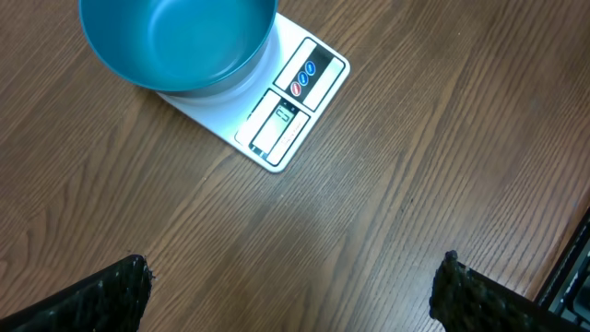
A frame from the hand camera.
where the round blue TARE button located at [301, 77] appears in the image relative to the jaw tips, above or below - Above.
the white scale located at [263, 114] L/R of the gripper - Left.
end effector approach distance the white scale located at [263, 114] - 24.0 cm.
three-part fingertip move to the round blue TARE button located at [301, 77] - 0.6 cm right, then 1.6 cm up, then 26.6 cm forward.
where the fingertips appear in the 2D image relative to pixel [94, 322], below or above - Above.
